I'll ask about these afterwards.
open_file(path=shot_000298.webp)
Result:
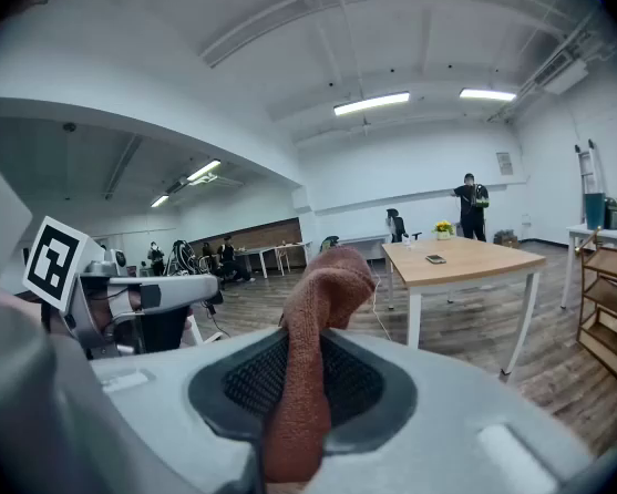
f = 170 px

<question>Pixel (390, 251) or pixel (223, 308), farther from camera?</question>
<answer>Pixel (223, 308)</answer>
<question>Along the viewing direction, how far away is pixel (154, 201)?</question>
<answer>413 cm</answer>
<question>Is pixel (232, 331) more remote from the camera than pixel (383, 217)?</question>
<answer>Nope</answer>
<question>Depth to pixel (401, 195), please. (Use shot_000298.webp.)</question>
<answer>327 cm</answer>
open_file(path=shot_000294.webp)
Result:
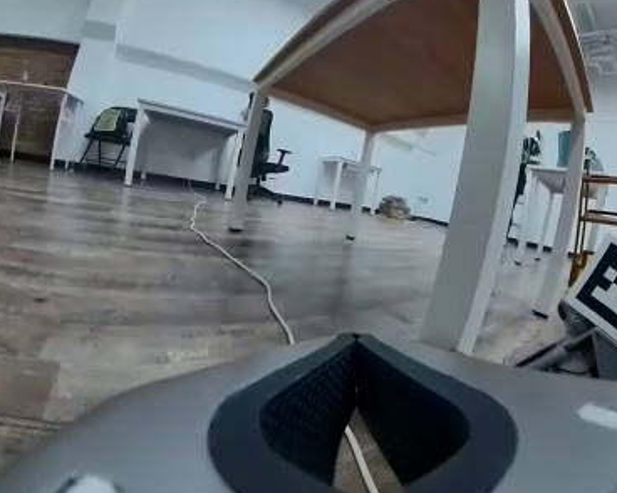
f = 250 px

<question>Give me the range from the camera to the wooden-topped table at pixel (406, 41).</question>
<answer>51 cm</answer>
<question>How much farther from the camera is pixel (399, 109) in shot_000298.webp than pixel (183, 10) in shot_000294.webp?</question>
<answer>42 cm</answer>
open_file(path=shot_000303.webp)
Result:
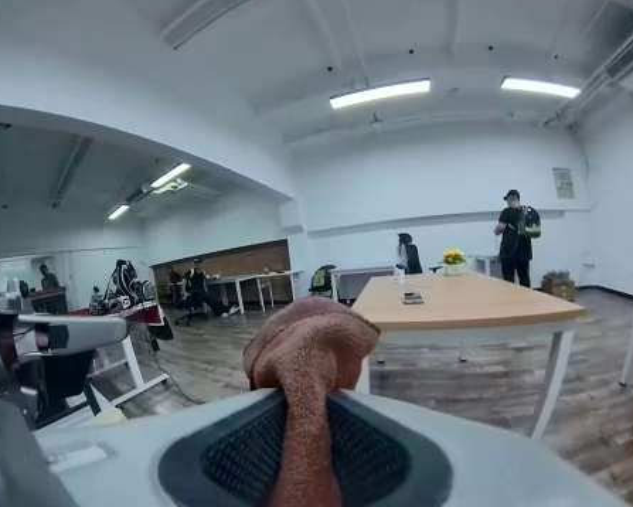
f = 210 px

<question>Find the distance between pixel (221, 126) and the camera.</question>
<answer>225 cm</answer>
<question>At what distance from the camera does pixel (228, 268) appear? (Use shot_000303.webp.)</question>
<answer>482 cm</answer>
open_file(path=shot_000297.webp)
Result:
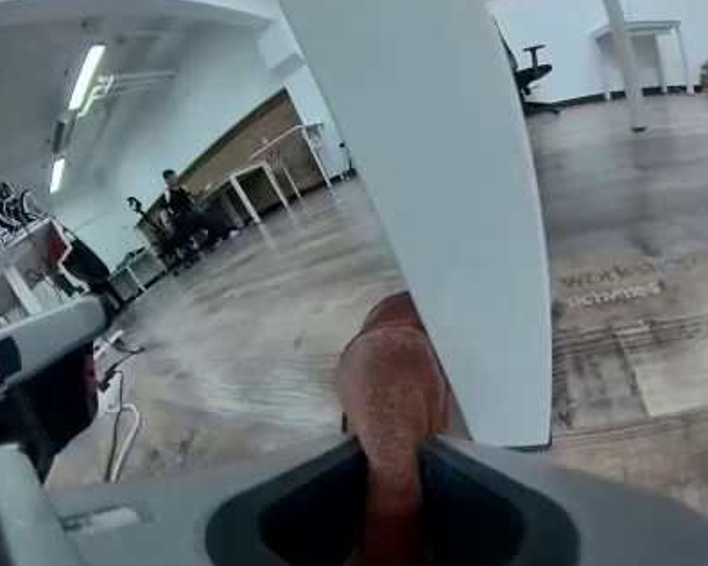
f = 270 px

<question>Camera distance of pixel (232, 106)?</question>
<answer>331 cm</answer>
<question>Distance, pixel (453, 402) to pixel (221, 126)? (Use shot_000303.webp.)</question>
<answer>333 cm</answer>
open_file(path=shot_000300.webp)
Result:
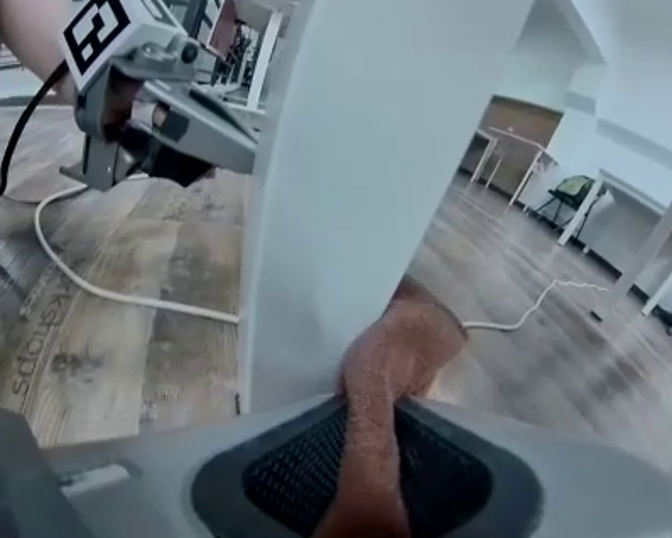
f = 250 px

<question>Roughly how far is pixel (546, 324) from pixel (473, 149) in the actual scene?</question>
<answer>400 cm</answer>
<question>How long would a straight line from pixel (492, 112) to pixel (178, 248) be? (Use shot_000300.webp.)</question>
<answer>442 cm</answer>
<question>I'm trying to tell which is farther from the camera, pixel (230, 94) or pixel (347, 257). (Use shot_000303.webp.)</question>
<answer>Pixel (347, 257)</answer>
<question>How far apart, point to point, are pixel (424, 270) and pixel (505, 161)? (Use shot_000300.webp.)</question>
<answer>361 cm</answer>
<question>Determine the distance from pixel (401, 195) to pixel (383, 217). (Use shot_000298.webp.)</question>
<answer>62 cm</answer>
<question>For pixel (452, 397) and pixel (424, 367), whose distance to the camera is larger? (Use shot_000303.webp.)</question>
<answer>Pixel (424, 367)</answer>
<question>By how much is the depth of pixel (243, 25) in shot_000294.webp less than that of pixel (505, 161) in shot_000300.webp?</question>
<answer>47 cm</answer>
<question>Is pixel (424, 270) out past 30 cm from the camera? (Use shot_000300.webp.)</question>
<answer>Yep</answer>
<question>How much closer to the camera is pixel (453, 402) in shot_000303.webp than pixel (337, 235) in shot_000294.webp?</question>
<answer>59 cm</answer>
